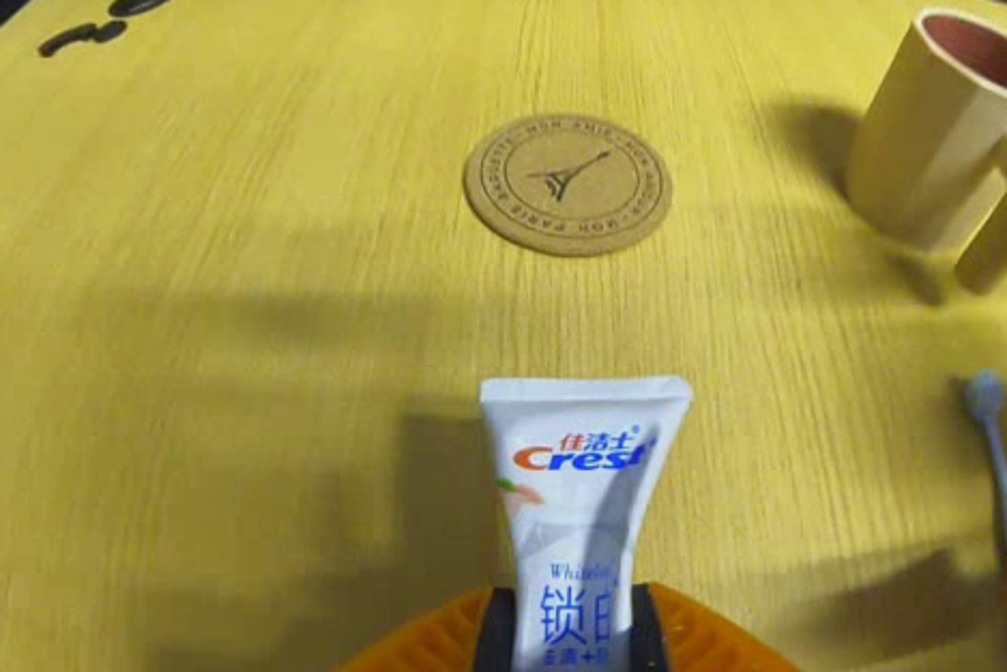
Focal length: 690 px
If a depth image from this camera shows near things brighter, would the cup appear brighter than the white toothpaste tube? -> no
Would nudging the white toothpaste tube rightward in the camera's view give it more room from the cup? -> no
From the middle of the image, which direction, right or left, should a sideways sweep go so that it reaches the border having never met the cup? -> left
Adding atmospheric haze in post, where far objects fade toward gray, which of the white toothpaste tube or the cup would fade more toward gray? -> the cup
